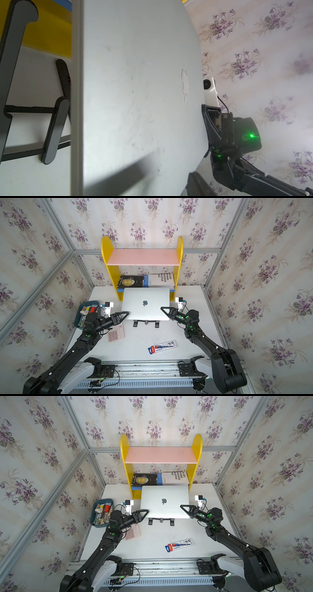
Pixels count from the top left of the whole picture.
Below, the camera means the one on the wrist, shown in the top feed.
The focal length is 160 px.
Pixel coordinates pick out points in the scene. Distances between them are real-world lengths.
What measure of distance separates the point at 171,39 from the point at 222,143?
0.796ft

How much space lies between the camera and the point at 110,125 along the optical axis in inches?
2.58

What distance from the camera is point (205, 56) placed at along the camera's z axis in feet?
2.693

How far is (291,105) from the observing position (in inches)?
28.11

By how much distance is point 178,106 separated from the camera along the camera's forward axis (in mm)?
162

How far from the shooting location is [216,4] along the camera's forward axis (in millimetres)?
796

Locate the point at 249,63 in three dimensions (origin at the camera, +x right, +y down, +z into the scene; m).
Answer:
(0.433, -0.155, 0.764)

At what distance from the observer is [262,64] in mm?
749

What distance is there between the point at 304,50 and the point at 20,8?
95.8 cm

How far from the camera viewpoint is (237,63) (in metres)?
0.779

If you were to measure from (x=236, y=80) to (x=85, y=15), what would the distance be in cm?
83.5

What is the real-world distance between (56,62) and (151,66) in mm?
371

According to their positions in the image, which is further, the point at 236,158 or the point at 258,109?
the point at 258,109

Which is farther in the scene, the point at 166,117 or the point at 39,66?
the point at 39,66

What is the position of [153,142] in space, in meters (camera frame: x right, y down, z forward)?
(-0.003, 0.027, 0.104)

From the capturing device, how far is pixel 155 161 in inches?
4.22

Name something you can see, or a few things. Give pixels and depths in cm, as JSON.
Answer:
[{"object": "lid", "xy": [137, 75], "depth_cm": 8.6}]

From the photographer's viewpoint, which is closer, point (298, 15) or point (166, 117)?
point (166, 117)
